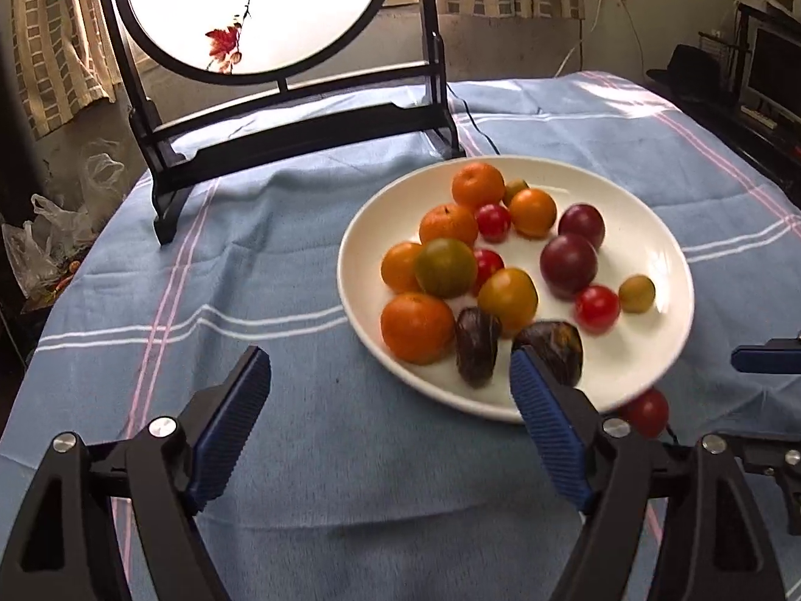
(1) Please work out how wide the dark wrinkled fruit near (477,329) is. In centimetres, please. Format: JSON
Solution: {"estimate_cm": 2.1}
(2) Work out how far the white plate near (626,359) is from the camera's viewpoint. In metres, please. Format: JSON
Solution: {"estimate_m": 0.190}
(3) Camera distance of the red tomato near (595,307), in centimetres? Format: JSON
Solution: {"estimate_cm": 20.0}
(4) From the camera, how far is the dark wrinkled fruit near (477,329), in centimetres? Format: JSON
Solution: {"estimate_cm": 18.0}
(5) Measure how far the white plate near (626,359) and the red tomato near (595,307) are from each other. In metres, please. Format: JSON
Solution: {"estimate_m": 0.040}
